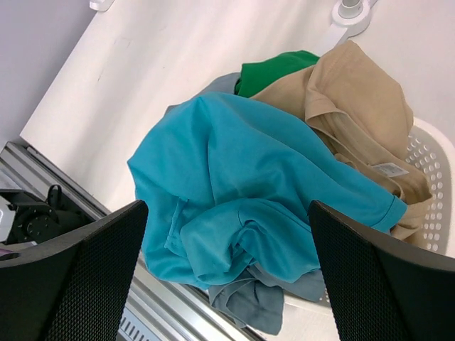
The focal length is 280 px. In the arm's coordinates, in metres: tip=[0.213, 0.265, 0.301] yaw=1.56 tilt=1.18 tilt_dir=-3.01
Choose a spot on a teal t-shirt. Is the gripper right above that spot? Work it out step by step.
Teal t-shirt: pixel (263, 206)
Where the gripper would land: (270, 221)
Error right in the picture ≈ -0.006 m
Error up in the picture ≈ 0.015 m
Picture right, in the arm's axes = (cos(yaw), sin(yaw)) = (cos(1.56), sin(1.56)) = (0.011, 1.000)
Picture up, in the arm's axes = (-sin(yaw), cos(yaw)) = (-1.000, 0.011)
Move = error right · picture right + error up · picture up = -0.006 · (0.011, 1.000) + 0.015 · (-1.000, 0.011) = (-0.015, -0.006) m
Target = tip + move = (0.213, 0.265) + (-0.015, -0.006) = (0.198, 0.259) m
Distance to move = √((-0.015)² + (-0.006)²) = 0.016 m
Lined up (within 0.02 m)? 0.016 < 0.02, so yes
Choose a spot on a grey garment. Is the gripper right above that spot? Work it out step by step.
Grey garment: pixel (249, 302)
Where the gripper would land: (270, 221)
Error right in the picture ≈ -0.040 m
Error up in the picture ≈ -0.083 m
Picture right, in the arm's axes = (cos(yaw), sin(yaw)) = (cos(1.56), sin(1.56)) = (0.011, 1.000)
Picture up, in the arm's axes = (-sin(yaw), cos(yaw)) = (-1.000, 0.011)
Move = error right · picture right + error up · picture up = -0.040 · (0.011, 1.000) + (-0.083) · (-1.000, 0.011) = (0.083, -0.041) m
Target = tip + move = (0.213, 0.265) + (0.083, -0.041) = (0.296, 0.224) m
Distance to move = √(0.083² + (-0.041)²) = 0.093 m
Lined up (within 0.02 m)? 0.093 ≥ 0.02, so no
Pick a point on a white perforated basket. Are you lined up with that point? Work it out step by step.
White perforated basket: pixel (430, 178)
Where the gripper would land: (270, 221)
Error right in the picture ≈ 0.172 m
Error up in the picture ≈ 0.056 m
Picture right, in the arm's axes = (cos(yaw), sin(yaw)) = (cos(1.56), sin(1.56)) = (0.011, 1.000)
Picture up, in the arm's axes = (-sin(yaw), cos(yaw)) = (-1.000, 0.011)
Move = error right · picture right + error up · picture up = 0.172 · (0.011, 1.000) + 0.056 · (-1.000, 0.011) = (-0.054, 0.173) m
Target = tip + move = (0.213, 0.265) + (-0.054, 0.173) = (0.159, 0.438) m
Distance to move = √((-0.054)² + 0.173²) = 0.181 m
Lined up (within 0.02 m)? 0.181 ≥ 0.02, so no
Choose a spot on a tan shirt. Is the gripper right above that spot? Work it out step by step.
Tan shirt: pixel (355, 93)
Where the gripper would land: (270, 221)
Error right in the picture ≈ 0.093 m
Error up in the picture ≈ 0.143 m
Picture right, in the arm's axes = (cos(yaw), sin(yaw)) = (cos(1.56), sin(1.56)) = (0.011, 1.000)
Picture up, in the arm's axes = (-sin(yaw), cos(yaw)) = (-1.000, 0.011)
Move = error right · picture right + error up · picture up = 0.093 · (0.011, 1.000) + 0.143 · (-1.000, 0.011) = (-0.142, 0.095) m
Target = tip + move = (0.213, 0.265) + (-0.142, 0.095) = (0.071, 0.360) m
Distance to move = √((-0.142)² + 0.095²) = 0.171 m
Lined up (within 0.02 m)? 0.171 ≥ 0.02, so no
